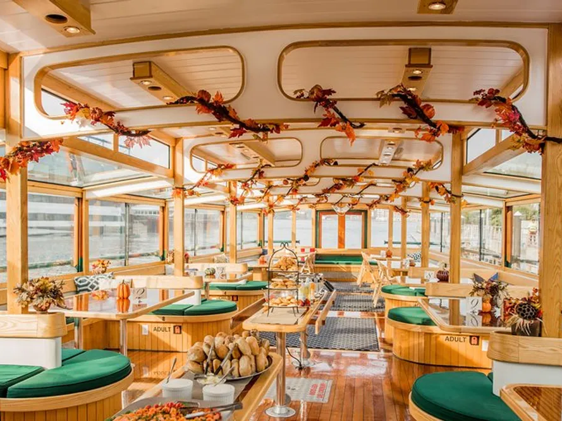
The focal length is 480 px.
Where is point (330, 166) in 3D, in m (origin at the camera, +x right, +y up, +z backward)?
(0.75, 0.68, -7.39)

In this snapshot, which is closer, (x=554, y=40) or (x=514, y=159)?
(x=554, y=40)

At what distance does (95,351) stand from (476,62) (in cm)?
423

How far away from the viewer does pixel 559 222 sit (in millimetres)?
3126

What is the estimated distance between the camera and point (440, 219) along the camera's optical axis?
1461cm

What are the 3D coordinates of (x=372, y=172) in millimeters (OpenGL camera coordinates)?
(1454, 606, -7716)

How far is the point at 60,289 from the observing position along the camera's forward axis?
4204 mm

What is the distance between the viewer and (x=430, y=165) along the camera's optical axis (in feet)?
21.8

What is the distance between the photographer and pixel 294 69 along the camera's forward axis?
14.4 feet

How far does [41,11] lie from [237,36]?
120 cm

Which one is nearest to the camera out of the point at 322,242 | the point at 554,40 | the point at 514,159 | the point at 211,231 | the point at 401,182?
the point at 554,40

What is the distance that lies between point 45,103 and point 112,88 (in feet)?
2.15

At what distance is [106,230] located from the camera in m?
8.48

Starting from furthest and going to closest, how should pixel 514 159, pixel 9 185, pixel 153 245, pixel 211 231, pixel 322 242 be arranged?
pixel 322 242 > pixel 211 231 > pixel 153 245 > pixel 514 159 > pixel 9 185

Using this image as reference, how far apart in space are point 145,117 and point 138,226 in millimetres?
6177

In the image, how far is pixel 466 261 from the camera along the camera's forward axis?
11338mm

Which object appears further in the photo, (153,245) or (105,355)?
(153,245)

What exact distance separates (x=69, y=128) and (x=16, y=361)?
1903 mm

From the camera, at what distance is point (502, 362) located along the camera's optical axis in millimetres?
3130

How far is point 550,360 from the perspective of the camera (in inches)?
120

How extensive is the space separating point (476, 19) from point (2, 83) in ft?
11.4

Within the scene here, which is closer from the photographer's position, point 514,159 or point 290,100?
point 290,100

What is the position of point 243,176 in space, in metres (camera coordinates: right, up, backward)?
(-0.59, 0.54, -7.64)
